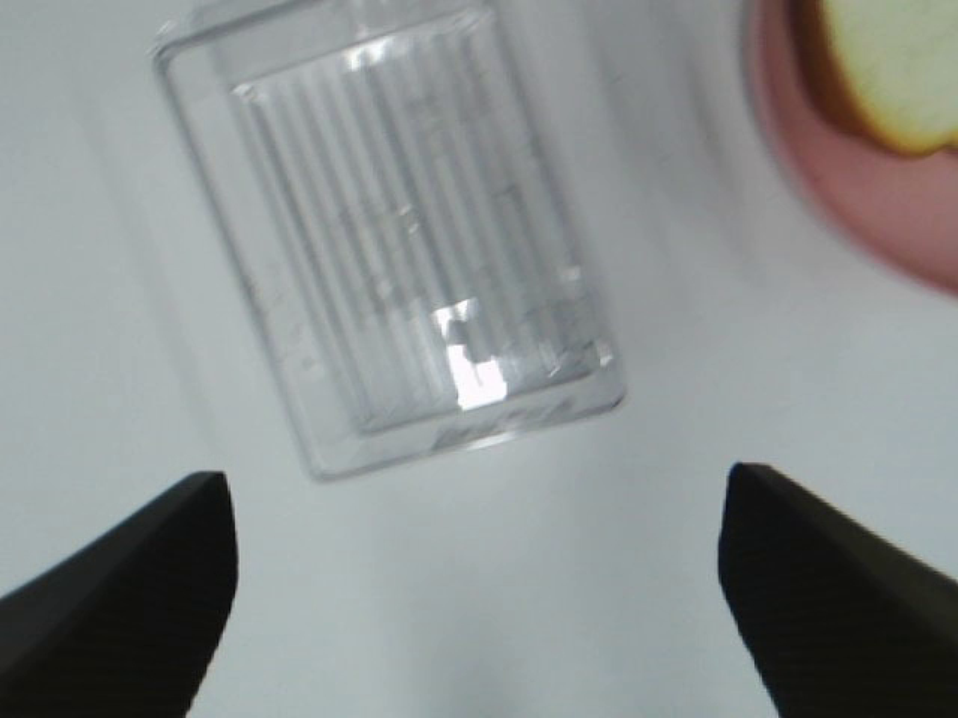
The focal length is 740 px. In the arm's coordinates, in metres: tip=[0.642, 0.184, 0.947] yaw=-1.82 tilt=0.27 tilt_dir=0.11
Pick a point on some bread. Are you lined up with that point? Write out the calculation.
Bread: at (879, 59)
Going straight down, the gripper lands at: (512, 343)
Offset right in the image: about 0.141 m
Offset up in the image: about 0.119 m
Image right, in the arm's axes = (cos(yaw), sin(yaw)) = (cos(-1.82), sin(-1.82)) = (-0.247, -0.969)
Image up, in the arm's axes = (-sin(yaw), cos(yaw)) = (0.969, -0.247)
Move = offset right * image right + offset up * image up = 0.141 * (-0.247, -0.969) + 0.119 * (0.969, -0.247) = (0.080, -0.166) m
Target = tip + move = (0.642, 0.184) + (0.080, -0.166) = (0.722, 0.018) m
Distance to move = sqrt(0.080^2 + (-0.166)^2) = 0.184 m
Lined up (within 0.02 m)? 0.184 >= 0.02, so no
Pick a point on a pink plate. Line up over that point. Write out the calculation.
Pink plate: at (892, 202)
Going straight down, the gripper lands at: (512, 343)
Offset right in the image: about 0.157 m
Offset up in the image: about 0.065 m
Image right, in the arm's axes = (cos(yaw), sin(yaw)) = (cos(-1.82), sin(-1.82)) = (-0.247, -0.969)
Image up, in the arm's axes = (-sin(yaw), cos(yaw)) = (0.969, -0.247)
Move = offset right * image right + offset up * image up = 0.157 * (-0.247, -0.969) + 0.065 * (0.969, -0.247) = (0.024, -0.168) m
Target = tip + move = (0.642, 0.184) + (0.024, -0.168) = (0.666, 0.016) m
Distance to move = sqrt(0.024^2 + (-0.168)^2) = 0.170 m
Lined up already (within 0.02 m)? 0.170 >= 0.02, so no
